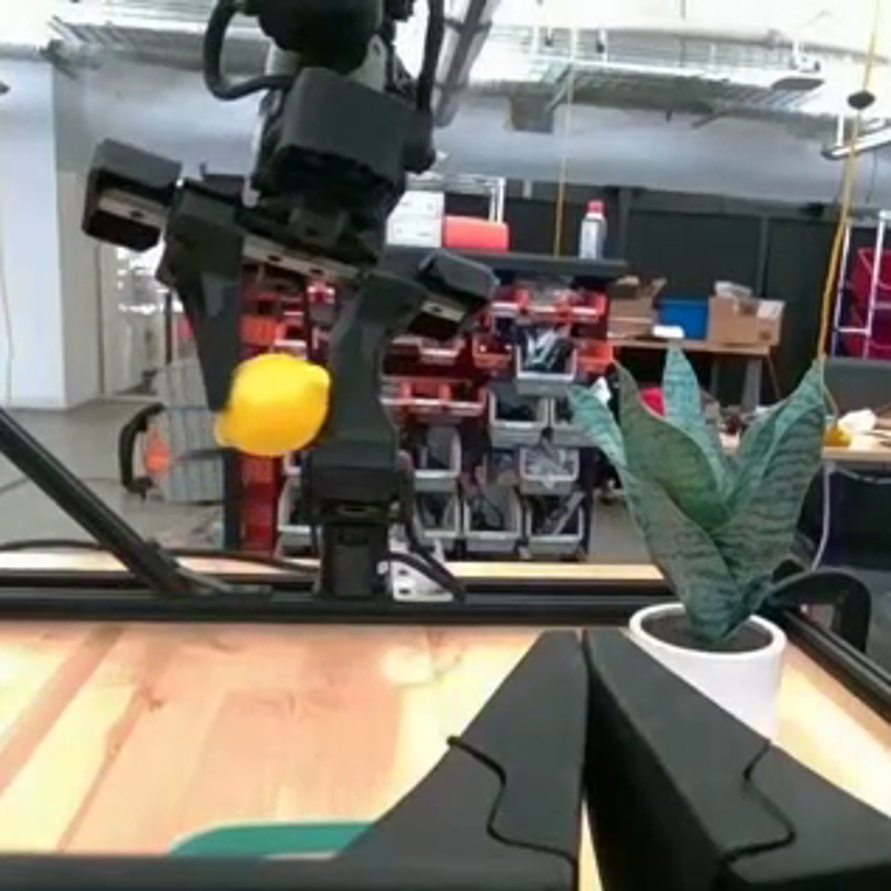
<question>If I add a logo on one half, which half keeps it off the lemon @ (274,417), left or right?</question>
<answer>right</answer>
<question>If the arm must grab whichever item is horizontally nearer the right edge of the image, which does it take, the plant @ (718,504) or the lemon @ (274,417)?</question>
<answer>the plant</answer>
